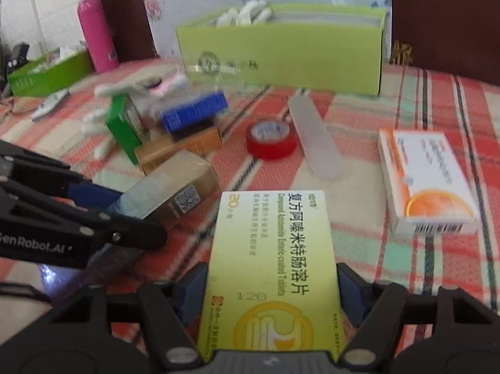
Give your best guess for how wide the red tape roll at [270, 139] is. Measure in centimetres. Roughly 4.6cm.
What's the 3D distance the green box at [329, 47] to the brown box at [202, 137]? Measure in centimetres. Roughly 18.1cm.
